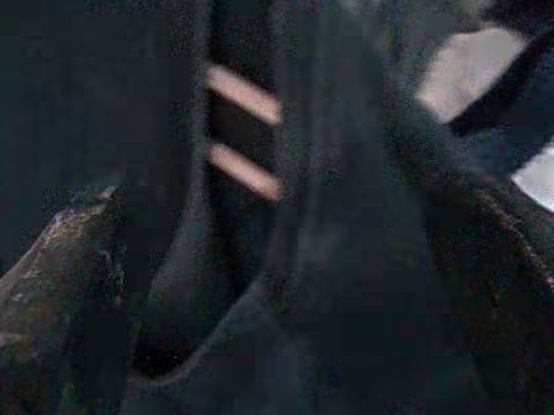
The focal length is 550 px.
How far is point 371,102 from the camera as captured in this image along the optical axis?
19.6 centimetres

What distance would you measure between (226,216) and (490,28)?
0.284 metres

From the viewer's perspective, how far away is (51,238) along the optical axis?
0.237ft

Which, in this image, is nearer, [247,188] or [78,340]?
[78,340]

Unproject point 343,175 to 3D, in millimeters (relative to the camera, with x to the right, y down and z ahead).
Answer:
(26, -12, 210)

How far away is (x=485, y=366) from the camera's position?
0.083 meters

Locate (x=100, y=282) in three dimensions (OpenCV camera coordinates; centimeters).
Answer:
(-2.2, 1.0, 7.0)

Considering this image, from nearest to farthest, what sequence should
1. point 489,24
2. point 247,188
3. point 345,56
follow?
point 345,56 → point 247,188 → point 489,24

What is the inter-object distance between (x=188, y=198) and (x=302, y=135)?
7.5 cm

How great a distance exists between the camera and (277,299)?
251mm

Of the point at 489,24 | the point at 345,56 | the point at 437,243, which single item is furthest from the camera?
the point at 489,24

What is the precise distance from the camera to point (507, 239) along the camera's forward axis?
0.076 meters

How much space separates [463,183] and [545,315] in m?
0.025

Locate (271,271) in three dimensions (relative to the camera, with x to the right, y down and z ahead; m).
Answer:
(-0.002, 0.029, 0.248)

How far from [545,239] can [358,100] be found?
0.132 meters

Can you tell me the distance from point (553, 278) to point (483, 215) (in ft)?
0.052

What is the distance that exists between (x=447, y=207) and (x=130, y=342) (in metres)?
0.056

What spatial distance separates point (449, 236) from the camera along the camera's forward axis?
9.5cm

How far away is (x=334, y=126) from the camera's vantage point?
8.01 inches

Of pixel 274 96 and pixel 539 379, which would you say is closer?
pixel 539 379

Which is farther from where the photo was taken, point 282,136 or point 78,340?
point 282,136

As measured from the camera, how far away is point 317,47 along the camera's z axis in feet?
0.633

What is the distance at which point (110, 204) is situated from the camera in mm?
78
